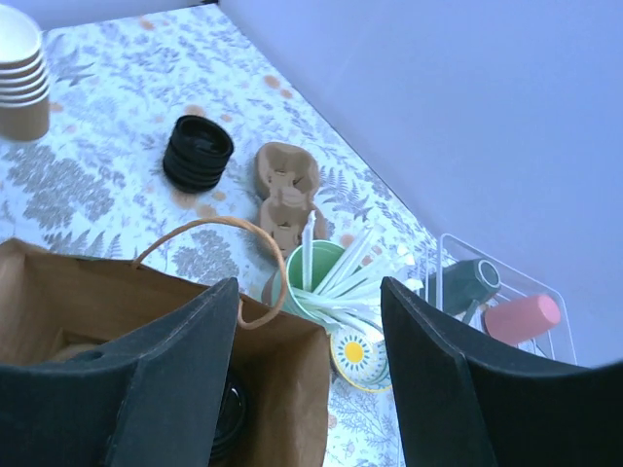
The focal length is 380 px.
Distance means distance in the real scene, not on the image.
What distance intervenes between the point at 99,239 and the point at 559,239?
0.723 meters

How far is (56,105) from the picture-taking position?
57.3 centimetres

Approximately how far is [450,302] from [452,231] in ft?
0.646

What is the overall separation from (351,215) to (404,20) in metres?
0.340

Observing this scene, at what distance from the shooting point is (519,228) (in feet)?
2.244

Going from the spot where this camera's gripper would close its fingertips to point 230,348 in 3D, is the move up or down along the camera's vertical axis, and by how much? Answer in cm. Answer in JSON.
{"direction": "down", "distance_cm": 2.0}

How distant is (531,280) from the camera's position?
0.718 m

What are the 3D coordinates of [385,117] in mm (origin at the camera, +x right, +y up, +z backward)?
(144, 234, -740)

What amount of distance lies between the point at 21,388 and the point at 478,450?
69 millimetres

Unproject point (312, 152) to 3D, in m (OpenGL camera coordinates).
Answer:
(0.002, 0.167, -0.749)

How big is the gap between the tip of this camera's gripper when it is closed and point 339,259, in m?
0.319

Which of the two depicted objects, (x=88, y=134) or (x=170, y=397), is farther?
(x=88, y=134)

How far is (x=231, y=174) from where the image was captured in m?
0.645

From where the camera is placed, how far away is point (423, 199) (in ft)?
2.547

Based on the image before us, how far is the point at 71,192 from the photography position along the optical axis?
1.711 ft

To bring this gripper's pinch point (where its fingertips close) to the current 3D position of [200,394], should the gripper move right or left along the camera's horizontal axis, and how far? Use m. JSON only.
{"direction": "left", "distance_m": 0.028}

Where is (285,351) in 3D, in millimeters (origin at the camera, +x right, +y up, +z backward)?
(-22, -97, -324)

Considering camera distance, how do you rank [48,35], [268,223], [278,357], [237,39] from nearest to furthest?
[278,357] → [268,223] → [48,35] → [237,39]

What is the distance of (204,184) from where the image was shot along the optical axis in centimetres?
57.2

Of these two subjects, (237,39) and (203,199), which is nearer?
(203,199)

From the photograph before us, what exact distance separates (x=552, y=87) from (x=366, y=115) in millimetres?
323

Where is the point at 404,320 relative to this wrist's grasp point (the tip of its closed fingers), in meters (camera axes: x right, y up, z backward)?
(0.028, -0.005, 0.040)

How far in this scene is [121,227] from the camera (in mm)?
528

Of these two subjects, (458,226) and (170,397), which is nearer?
(170,397)

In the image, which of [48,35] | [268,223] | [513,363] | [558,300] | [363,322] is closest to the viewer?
[513,363]

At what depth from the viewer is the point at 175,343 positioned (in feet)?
0.273

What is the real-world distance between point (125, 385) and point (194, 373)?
35 millimetres
